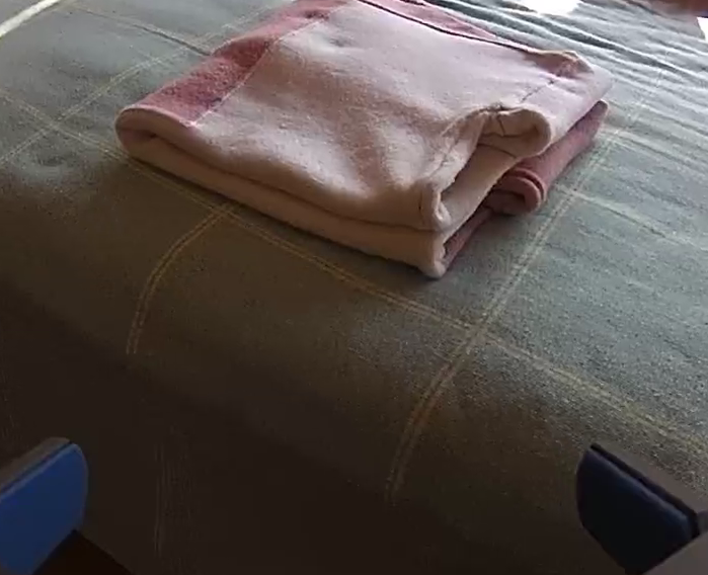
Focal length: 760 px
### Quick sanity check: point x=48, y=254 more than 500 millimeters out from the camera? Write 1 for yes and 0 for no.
0

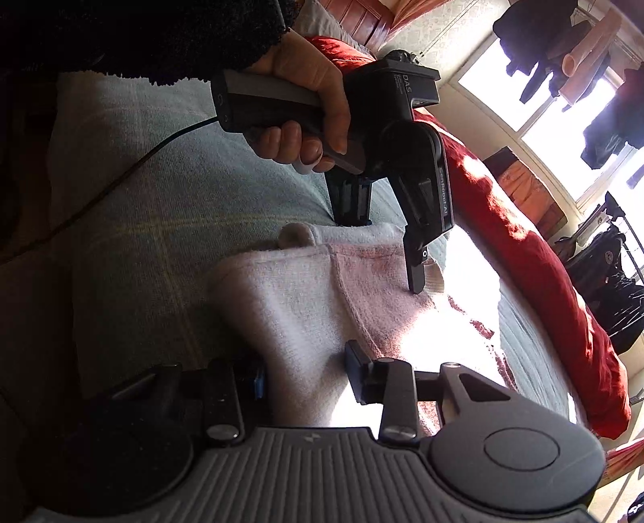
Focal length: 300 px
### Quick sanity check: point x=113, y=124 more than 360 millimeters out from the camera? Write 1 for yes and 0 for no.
0

